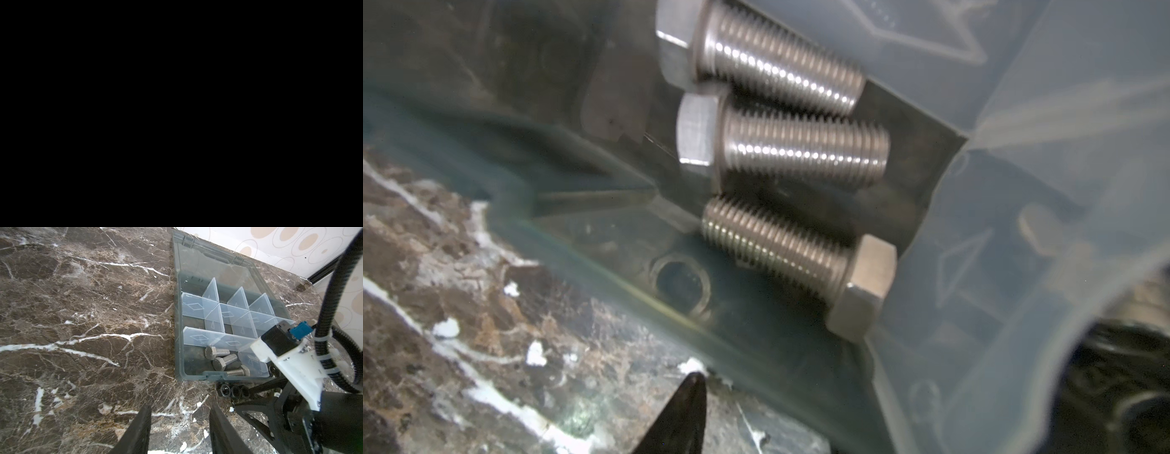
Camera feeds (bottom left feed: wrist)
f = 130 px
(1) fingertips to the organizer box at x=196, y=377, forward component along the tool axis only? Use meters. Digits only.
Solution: 0.075
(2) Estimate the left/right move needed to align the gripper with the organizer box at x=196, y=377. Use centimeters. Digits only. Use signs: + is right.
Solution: 2.4
